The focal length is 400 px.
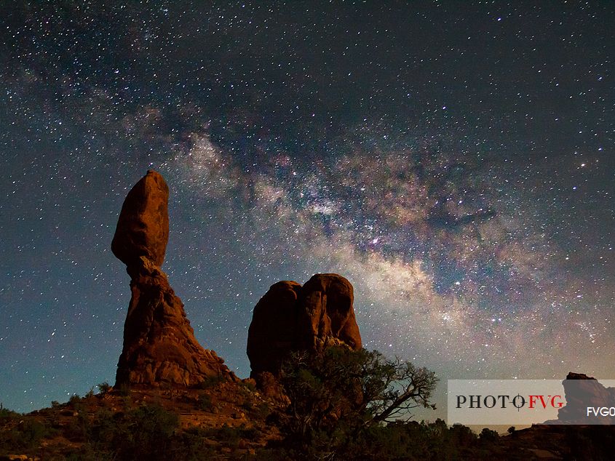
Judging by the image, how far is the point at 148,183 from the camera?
4045cm

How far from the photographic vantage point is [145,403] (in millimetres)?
26091

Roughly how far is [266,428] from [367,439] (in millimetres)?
10948

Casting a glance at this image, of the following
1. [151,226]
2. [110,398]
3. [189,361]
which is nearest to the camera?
[110,398]

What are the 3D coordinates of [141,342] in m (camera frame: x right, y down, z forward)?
(-13.53, 9.15, 32.48)

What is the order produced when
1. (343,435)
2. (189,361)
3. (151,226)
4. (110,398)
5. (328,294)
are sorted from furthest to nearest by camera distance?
1. (328,294)
2. (151,226)
3. (189,361)
4. (110,398)
5. (343,435)

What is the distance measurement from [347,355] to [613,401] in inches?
2280

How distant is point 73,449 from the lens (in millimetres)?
17795

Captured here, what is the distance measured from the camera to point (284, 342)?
4723 cm

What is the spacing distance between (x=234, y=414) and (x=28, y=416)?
12.2 m

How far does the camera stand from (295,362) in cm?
1850

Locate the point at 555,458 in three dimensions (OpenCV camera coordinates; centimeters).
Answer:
(1911, 1760, 3039)

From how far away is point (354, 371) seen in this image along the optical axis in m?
18.5

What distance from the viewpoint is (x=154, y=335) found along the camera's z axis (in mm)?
32845

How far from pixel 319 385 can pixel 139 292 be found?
24.2 m

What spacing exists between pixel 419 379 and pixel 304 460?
6.19 meters

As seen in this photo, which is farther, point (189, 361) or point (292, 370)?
point (189, 361)

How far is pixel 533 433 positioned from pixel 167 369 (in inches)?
1454

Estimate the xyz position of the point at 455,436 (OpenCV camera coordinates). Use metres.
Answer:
(12.26, 17.08, 32.66)

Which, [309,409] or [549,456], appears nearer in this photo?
[309,409]

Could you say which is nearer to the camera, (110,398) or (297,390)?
(297,390)

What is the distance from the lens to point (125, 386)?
28565 millimetres

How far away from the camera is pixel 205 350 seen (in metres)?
35.5
